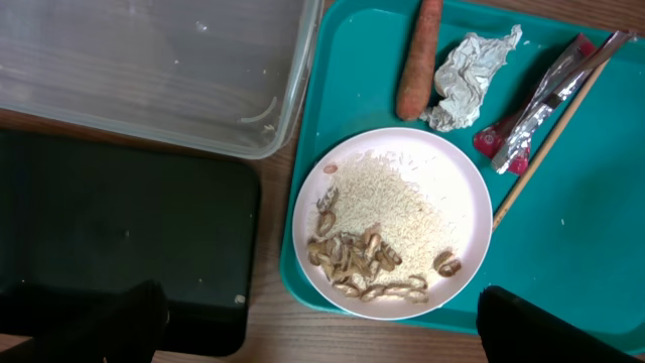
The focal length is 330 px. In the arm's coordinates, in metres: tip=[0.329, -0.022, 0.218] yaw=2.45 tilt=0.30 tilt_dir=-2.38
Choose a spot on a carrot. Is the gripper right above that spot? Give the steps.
Carrot: at (415, 86)
Going straight down, the gripper lands at: (313, 183)
Offset right in the picture ≈ 0.084 m
Offset up in the picture ≈ 0.087 m
Picture right, in the arm's axes = (cos(yaw), sin(yaw)) = (cos(2.45), sin(2.45)) = (-0.770, 0.638)
Picture up, in the arm's axes = (-sin(yaw), cos(yaw)) = (-0.638, -0.770)
Move = offset right × picture right + offset up × picture up = 0.084 × (-0.770, 0.638) + 0.087 × (-0.638, -0.770) = (-0.120, -0.013) m
Target = tip + move = (0.329, -0.022) + (-0.120, -0.013) = (0.209, -0.035) m
Length of the move = √((-0.120)² + (-0.013)²) = 0.121 m
Lined up (within 0.02 m)? 0.121 ≥ 0.02, so no
